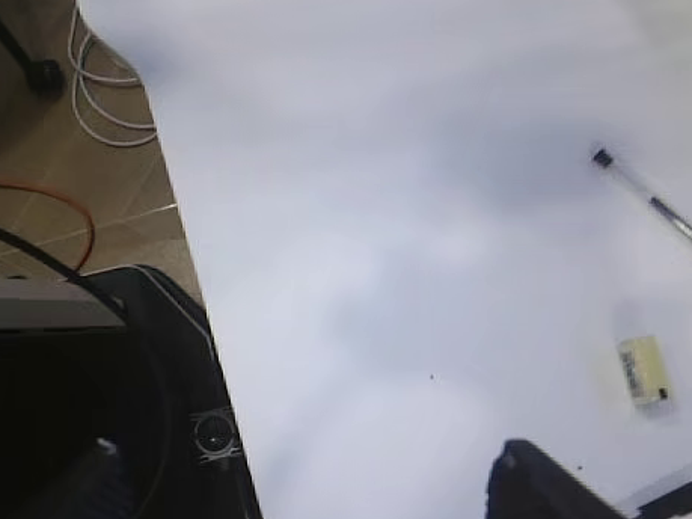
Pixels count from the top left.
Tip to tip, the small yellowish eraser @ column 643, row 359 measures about 1.2in.
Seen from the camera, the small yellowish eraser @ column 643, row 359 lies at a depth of 14.1in.
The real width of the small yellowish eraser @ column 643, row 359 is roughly 0.7in.
